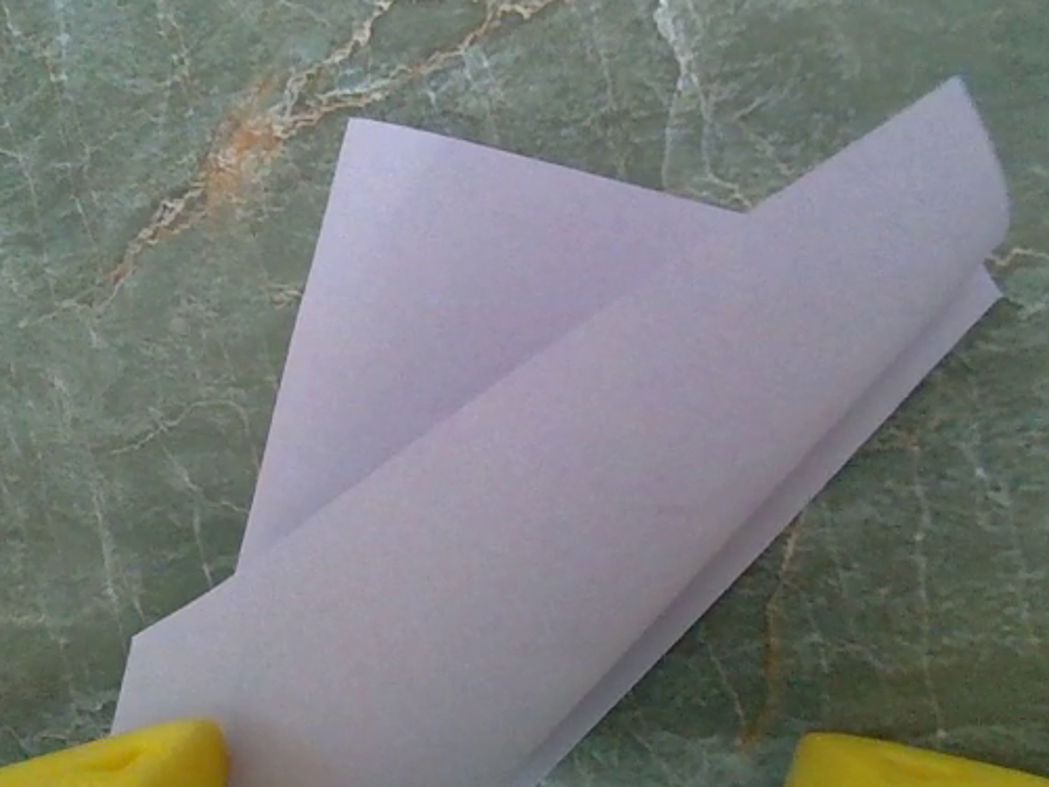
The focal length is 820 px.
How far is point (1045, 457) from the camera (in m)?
0.08
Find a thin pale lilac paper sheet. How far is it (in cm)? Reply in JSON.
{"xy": [570, 386], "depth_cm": 8.2}
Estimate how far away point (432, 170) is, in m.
0.10
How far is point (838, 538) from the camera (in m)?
0.09
